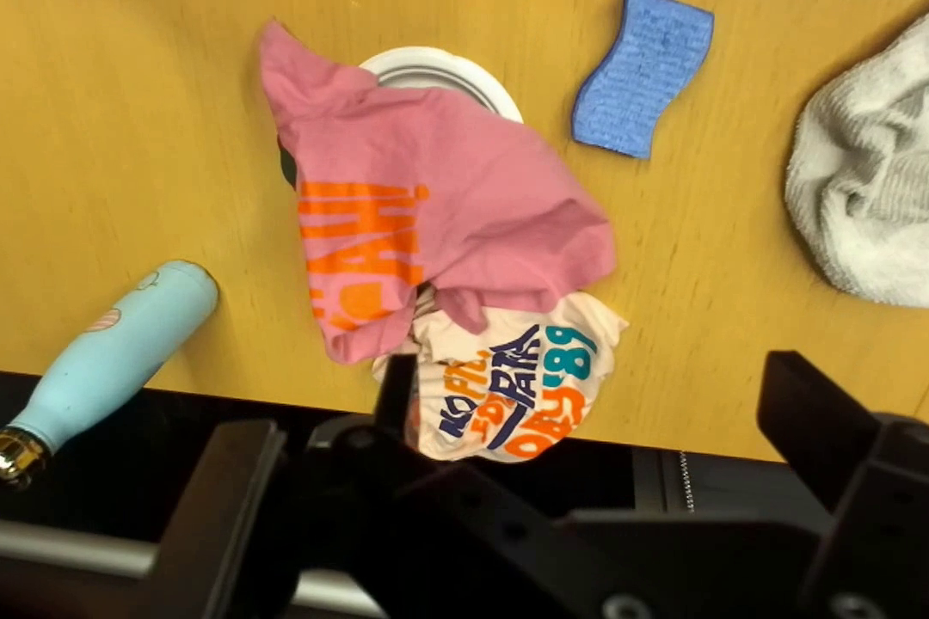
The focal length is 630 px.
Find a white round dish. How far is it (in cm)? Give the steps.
Position in the image: (481, 80)
Edges: (371, 56), (508, 93)
Apparent size = sqrt((508 - 371)**2 + (93 - 56)**2) = 142 px
True size ~ 11.4 cm
Depth = focal length * true size / apparent size = 630 * 11.4 / 142 = 50.6 cm
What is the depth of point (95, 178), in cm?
61.6
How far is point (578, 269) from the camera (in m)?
0.51
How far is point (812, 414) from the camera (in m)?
0.14
